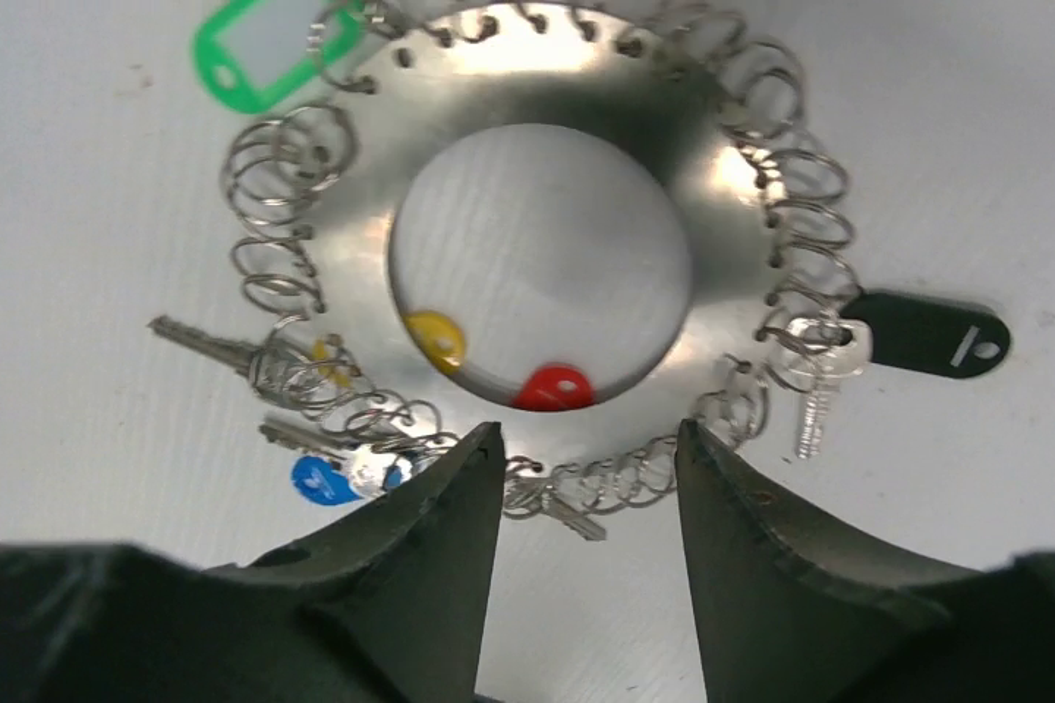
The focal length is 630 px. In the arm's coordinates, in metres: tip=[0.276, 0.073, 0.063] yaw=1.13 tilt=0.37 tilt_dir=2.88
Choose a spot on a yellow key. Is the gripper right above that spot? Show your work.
Yellow key: at (435, 333)
Going straight down, the gripper lands at: (601, 336)
Error right in the image ≈ -0.051 m
Error up in the image ≈ -0.001 m
Image right, in the arm's axes = (cos(yaw), sin(yaw)) = (cos(1.13), sin(1.13)) = (0.427, 0.904)
Image up, in the arm's axes = (-sin(yaw), cos(yaw)) = (-0.904, 0.427)
Move = error right * image right + error up * image up = -0.051 * (0.427, 0.904) + (-0.001) * (-0.904, 0.427) = (-0.021, -0.047) m
Goal = tip + move = (0.276, 0.073) + (-0.021, -0.047) = (0.255, 0.026) m
Distance to move = sqrt((-0.021)^2 + (-0.047)^2) = 0.051 m
Lined up (within 0.02 m)? 0.051 >= 0.02, so no
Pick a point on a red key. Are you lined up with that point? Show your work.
Red key: at (556, 391)
Going straight down, the gripper lands at: (601, 336)
Error right in the image ≈ -0.014 m
Error up in the image ≈ -0.021 m
Image right, in the arm's axes = (cos(yaw), sin(yaw)) = (cos(1.13), sin(1.13)) = (0.427, 0.904)
Image up, in the arm's axes = (-sin(yaw), cos(yaw)) = (-0.904, 0.427)
Move = error right * image right + error up * image up = -0.014 * (0.427, 0.904) + (-0.021) * (-0.904, 0.427) = (0.013, -0.022) m
Goal = tip + move = (0.276, 0.073) + (0.013, -0.022) = (0.289, 0.051) m
Distance to move = sqrt(0.013^2 + (-0.022)^2) = 0.026 m
Lined up (within 0.02 m)? 0.026 >= 0.02, so no
